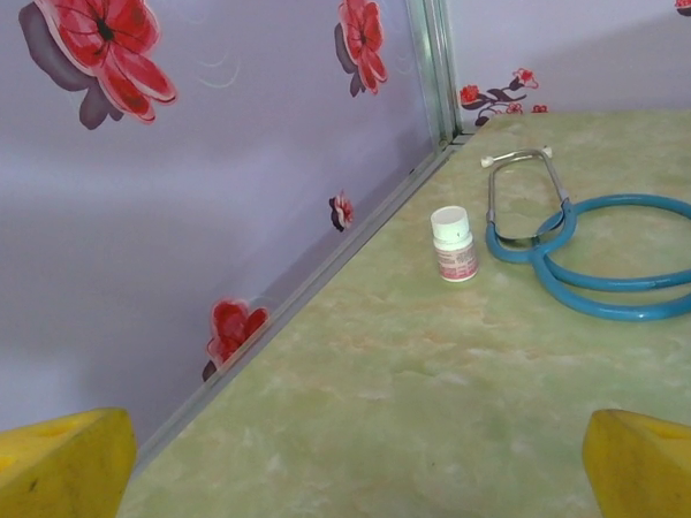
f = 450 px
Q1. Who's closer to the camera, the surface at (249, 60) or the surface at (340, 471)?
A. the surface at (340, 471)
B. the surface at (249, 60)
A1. A

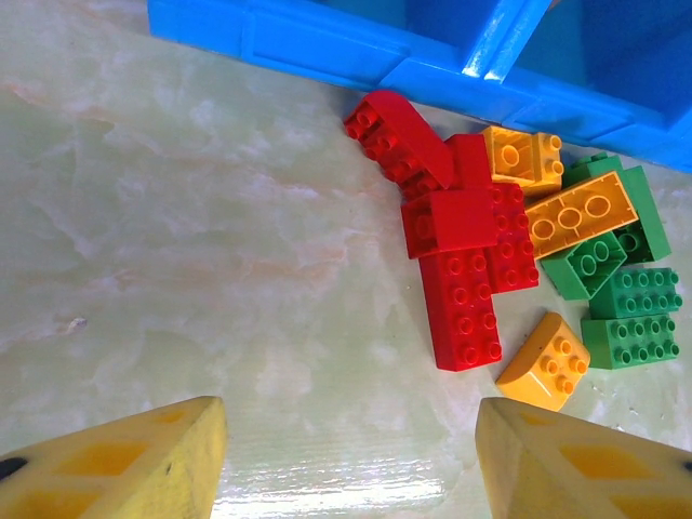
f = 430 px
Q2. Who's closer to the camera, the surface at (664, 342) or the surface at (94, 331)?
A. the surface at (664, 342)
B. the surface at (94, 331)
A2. B

